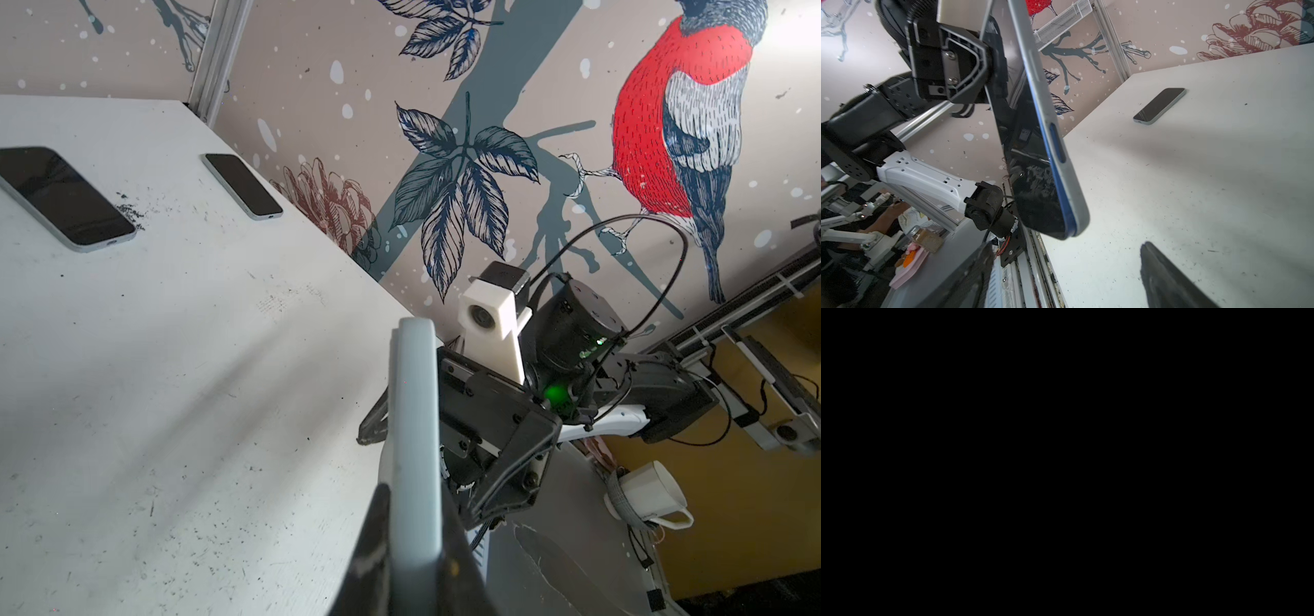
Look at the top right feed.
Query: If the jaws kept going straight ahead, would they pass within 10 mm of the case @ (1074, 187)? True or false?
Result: false
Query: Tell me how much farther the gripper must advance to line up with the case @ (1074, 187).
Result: Roughly 1.6 cm.
